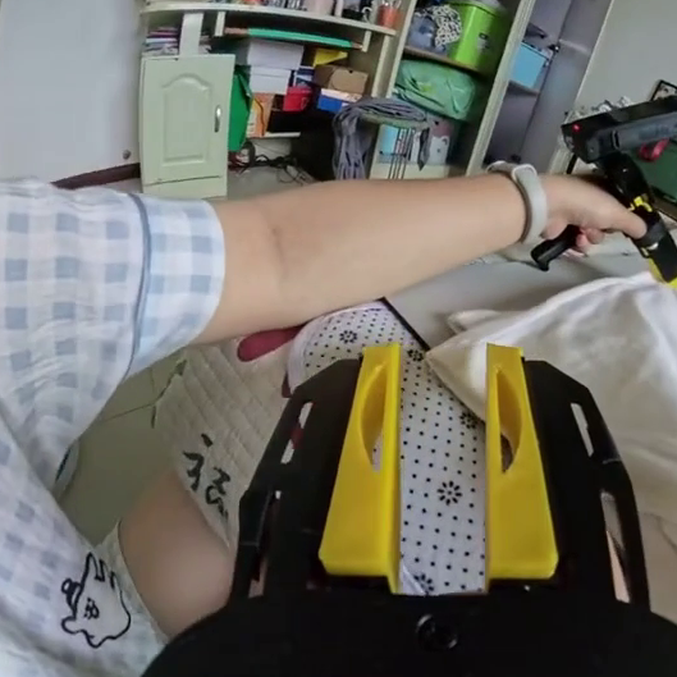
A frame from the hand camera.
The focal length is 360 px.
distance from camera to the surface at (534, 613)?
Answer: 39 mm
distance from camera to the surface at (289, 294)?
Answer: 225 mm
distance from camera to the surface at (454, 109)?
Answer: 1921 mm
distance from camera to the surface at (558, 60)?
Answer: 1794 mm
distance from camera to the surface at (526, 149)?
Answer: 2251 mm
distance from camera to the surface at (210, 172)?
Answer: 1665 mm
